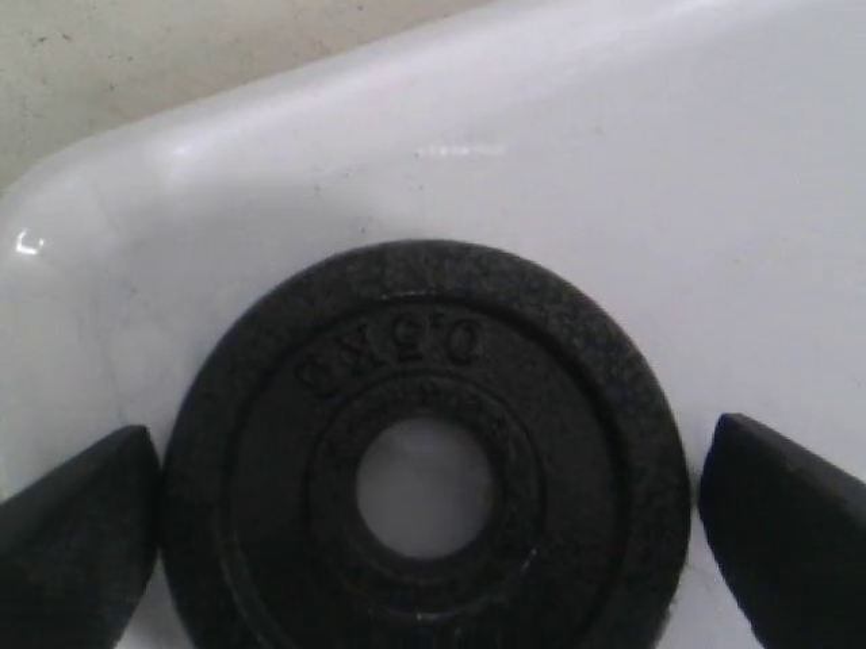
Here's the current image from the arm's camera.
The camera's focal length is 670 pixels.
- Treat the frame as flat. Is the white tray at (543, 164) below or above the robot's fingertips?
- Above
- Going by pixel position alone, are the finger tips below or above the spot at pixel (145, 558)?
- Above
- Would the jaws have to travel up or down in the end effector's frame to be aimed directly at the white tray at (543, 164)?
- Up
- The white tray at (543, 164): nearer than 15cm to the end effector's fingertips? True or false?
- True
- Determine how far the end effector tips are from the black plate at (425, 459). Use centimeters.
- 0.5cm
